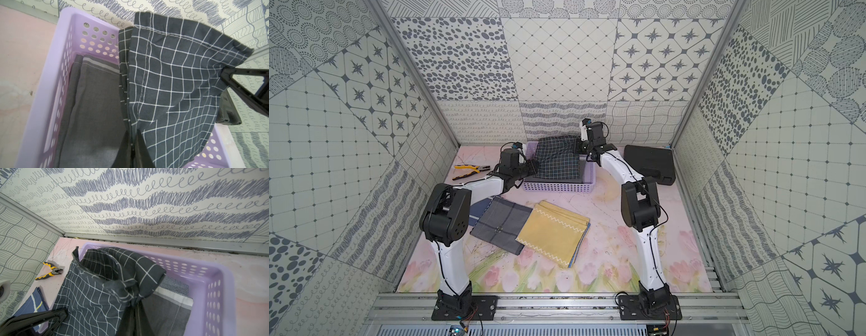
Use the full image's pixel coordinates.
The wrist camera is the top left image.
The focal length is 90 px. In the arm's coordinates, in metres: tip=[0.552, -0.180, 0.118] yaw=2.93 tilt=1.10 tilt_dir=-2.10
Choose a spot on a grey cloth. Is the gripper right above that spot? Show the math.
Grey cloth: pixel (90, 109)
Where the gripper would land: (111, 137)
Gap right in the picture: about -0.036 m
Gap up in the picture: about 0.035 m
Picture right, in the arm's axes = (cos(yaw), sin(yaw)) = (cos(2.93), sin(2.93)) = (-0.978, 0.210)
Picture up, in the arm's axes = (-sin(yaw), cos(yaw)) = (-0.210, -0.978)
Move = gap right * picture right + gap up * picture up = -0.036 * (-0.978, 0.210) + 0.035 * (-0.210, -0.978) = (0.028, -0.042) m
Target = tip + move = (0.552, -0.180) + (0.028, -0.042) = (0.580, -0.222) m
Length of the move = sqrt(0.028^2 + (-0.042)^2) = 0.050 m
Lined up (within 0.02 m)? 0.050 >= 0.02, so no
